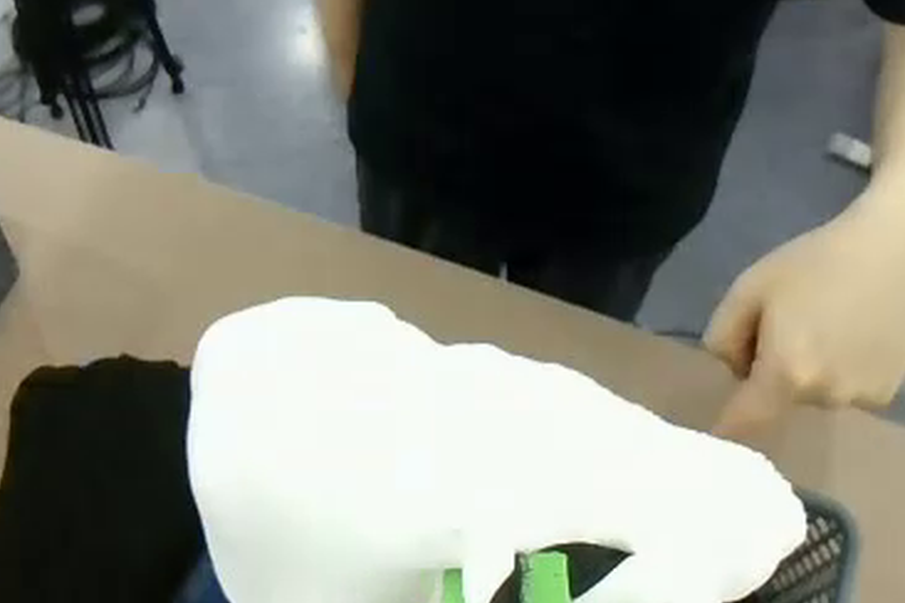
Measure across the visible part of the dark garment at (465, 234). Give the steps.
Physical size ≈ 31.4 cm
Edge pixels: (358, 203), (645, 287)
Apparent size = √((645 − 358)² + (287 − 203)²) = 299 px
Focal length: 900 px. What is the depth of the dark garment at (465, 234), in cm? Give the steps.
Distance from the camera = focal length × physical size ÷ apparent size = 900 × 31.4 ÷ 299 = 94.5 cm
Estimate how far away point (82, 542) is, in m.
0.47
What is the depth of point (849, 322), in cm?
43.1
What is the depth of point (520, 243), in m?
0.81
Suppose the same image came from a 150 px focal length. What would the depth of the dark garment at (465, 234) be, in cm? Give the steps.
Distance from the camera = focal length × physical size ÷ apparent size = 150 × 31.4 ÷ 299 = 15.8 cm
